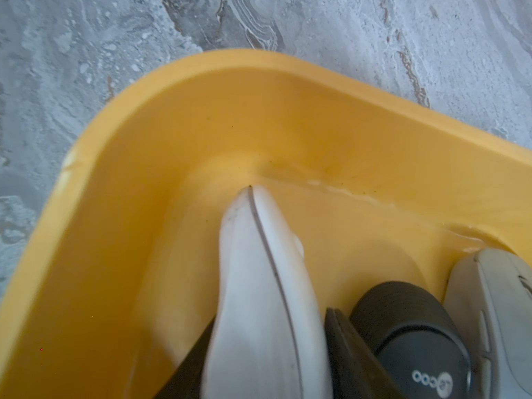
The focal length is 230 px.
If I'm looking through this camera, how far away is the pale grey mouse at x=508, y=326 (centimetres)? 10.4
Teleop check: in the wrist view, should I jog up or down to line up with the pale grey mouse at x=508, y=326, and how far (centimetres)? down 1.0
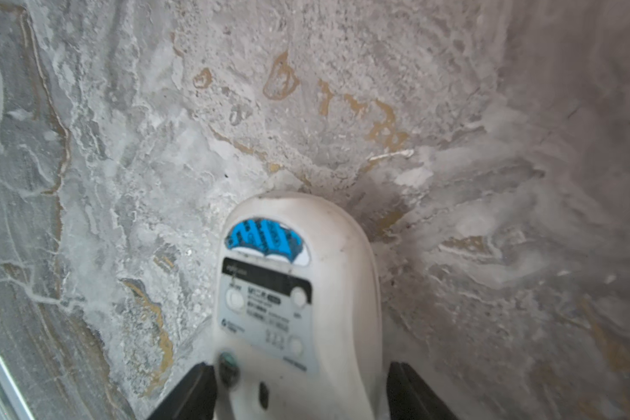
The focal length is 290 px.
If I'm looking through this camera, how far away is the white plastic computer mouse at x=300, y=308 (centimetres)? 7.4
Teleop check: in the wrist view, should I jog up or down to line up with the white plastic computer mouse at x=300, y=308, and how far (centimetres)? up 3.5
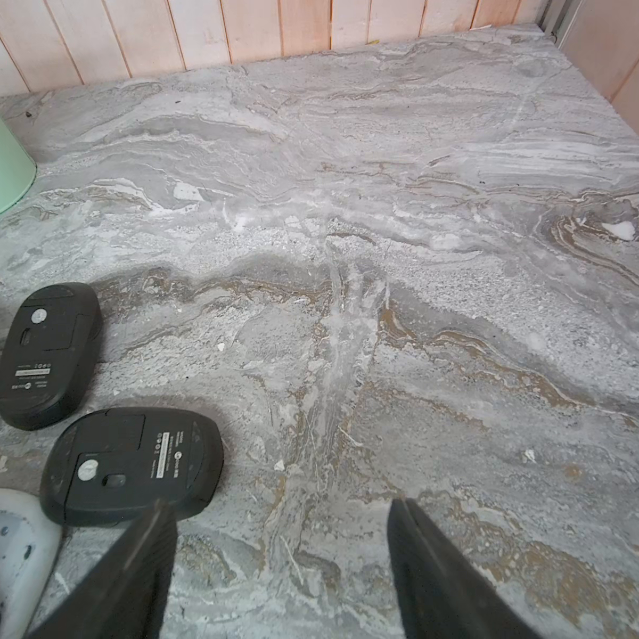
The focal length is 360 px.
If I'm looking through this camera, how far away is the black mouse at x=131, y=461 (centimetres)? 19.5
